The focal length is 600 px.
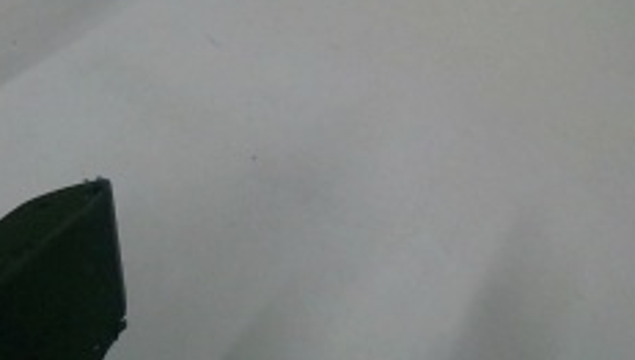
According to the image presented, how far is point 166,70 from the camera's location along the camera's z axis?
0.175 m

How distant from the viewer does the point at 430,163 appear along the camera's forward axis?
166mm

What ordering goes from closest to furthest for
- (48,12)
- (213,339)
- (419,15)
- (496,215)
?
(213,339) → (496,215) → (48,12) → (419,15)

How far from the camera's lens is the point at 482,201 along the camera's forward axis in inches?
6.27

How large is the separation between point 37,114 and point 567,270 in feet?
0.470

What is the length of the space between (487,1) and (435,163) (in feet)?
0.275

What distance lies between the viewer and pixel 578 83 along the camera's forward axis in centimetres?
19.3

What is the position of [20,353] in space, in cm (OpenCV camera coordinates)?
(-3.2, 1.8, 6.6)

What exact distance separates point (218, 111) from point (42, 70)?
50 millimetres

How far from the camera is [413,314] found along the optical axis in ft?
0.453

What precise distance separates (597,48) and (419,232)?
0.363 ft

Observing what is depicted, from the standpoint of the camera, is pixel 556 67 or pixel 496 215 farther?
pixel 556 67

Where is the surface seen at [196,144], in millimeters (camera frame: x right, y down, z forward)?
(-32, -10, 160)

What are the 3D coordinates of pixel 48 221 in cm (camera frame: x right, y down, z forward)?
(-3.3, 0.5, 7.5)

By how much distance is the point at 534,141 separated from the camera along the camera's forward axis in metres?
0.175

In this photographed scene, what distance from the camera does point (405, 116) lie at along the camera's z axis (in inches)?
6.89

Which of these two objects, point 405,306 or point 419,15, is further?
point 419,15

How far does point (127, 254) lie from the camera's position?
0.457 ft

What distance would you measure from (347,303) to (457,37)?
4.22 inches

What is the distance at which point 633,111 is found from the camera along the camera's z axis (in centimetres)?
18.8

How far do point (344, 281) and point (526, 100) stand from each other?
0.090 metres

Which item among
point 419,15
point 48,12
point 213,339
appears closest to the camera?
point 213,339
